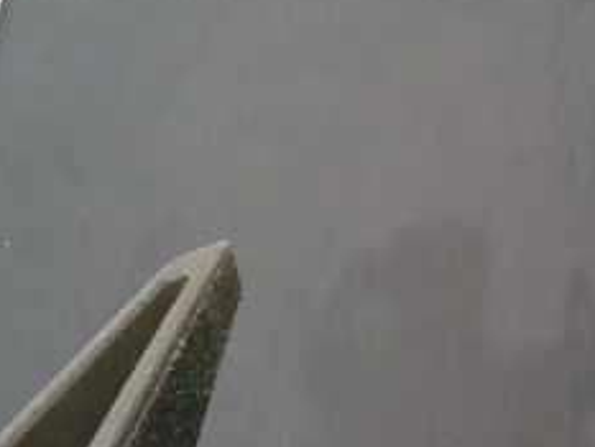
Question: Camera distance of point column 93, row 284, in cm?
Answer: Estimated at 40.1 cm.

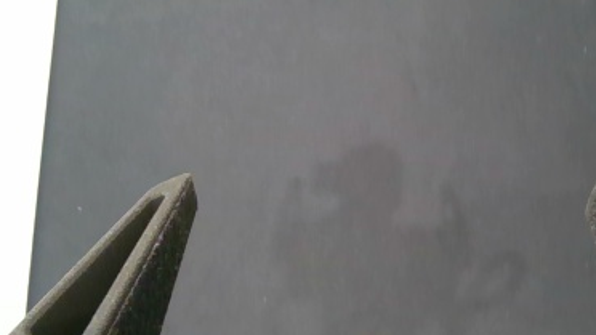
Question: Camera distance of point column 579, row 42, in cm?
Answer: Estimated at 38.5 cm.

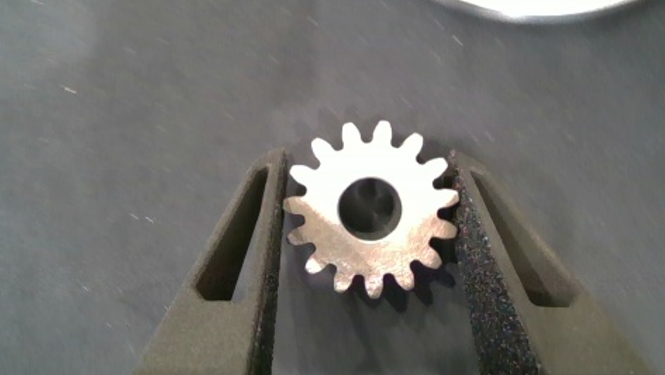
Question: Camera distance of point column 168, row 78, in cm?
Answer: Estimated at 13.5 cm.

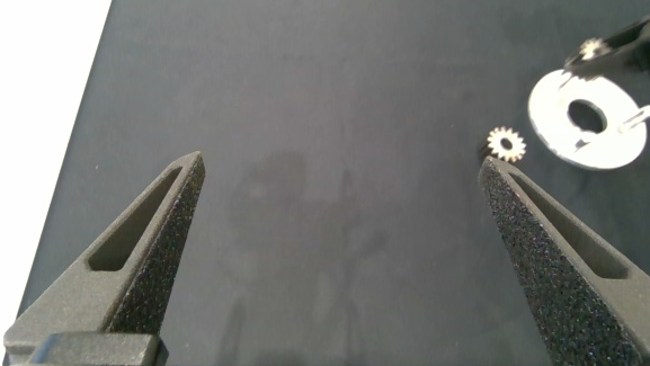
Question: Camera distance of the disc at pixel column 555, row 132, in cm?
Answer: Estimated at 44.5 cm.

